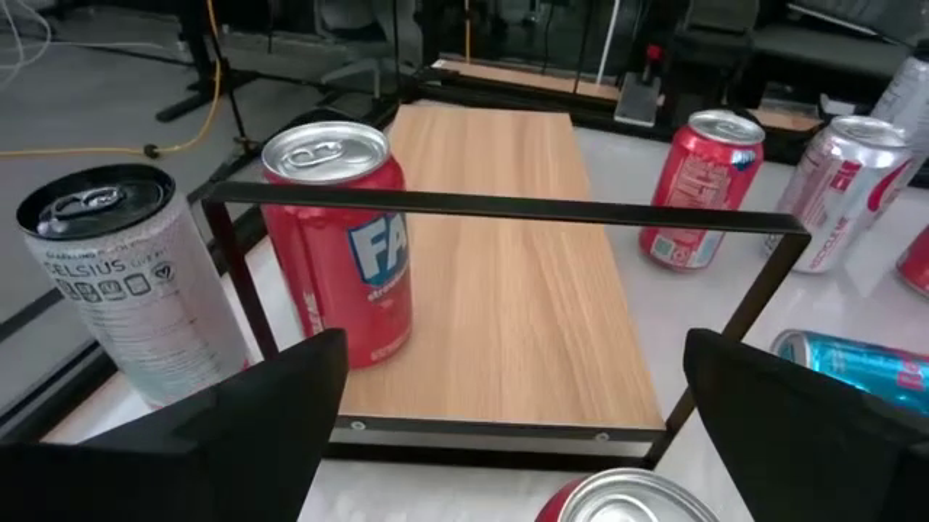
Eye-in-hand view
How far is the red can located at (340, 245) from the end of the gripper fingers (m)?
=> That's about 0.111 m.
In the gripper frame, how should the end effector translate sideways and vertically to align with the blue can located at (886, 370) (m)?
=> The sideways and vertical offset from the gripper's axis to the blue can located at (886, 370) is 0.236 m to the right and 0.096 m down.
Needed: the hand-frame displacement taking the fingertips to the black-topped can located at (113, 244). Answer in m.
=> Roughly 0.144 m to the left, 0.003 m up and 0.071 m forward.
